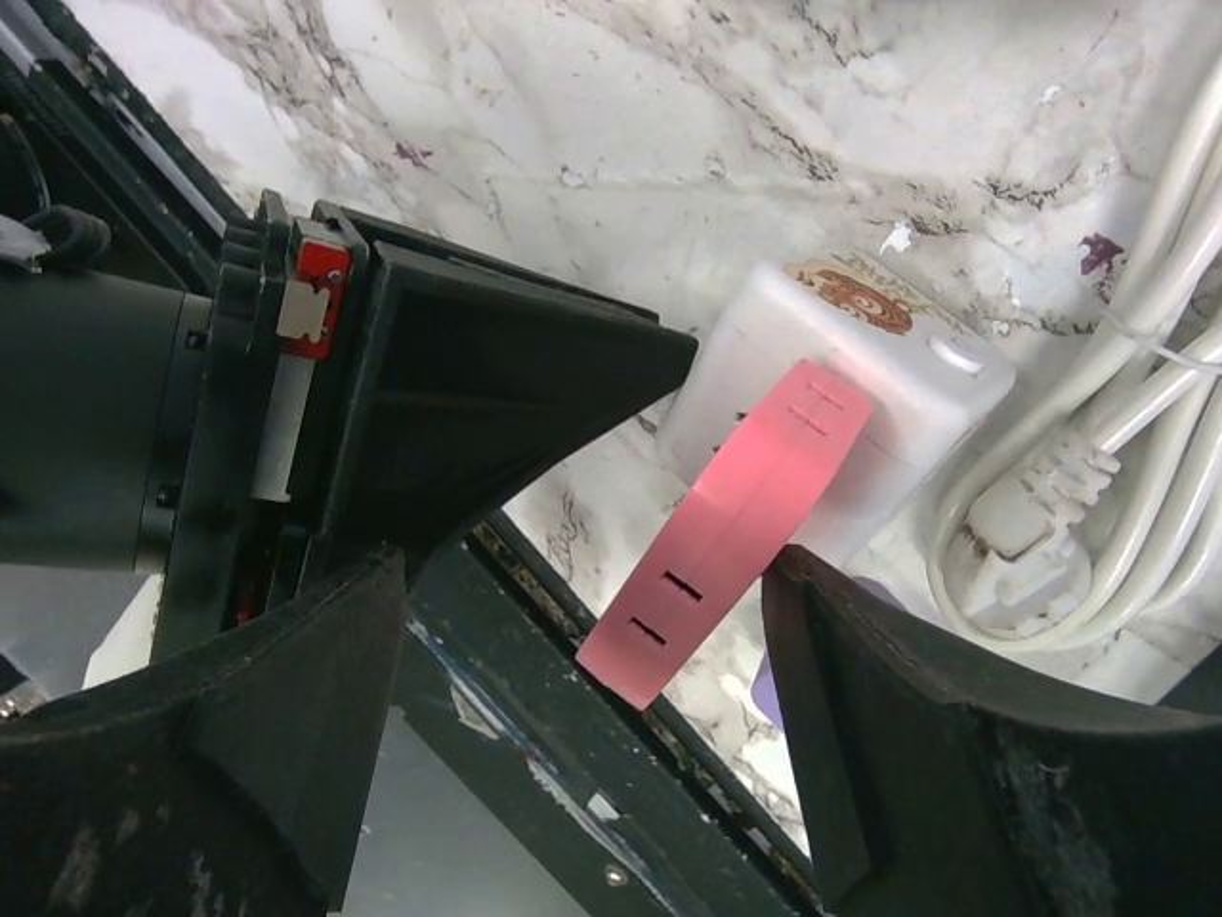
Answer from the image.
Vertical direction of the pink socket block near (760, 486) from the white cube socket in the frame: down
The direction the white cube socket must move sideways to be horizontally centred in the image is left.
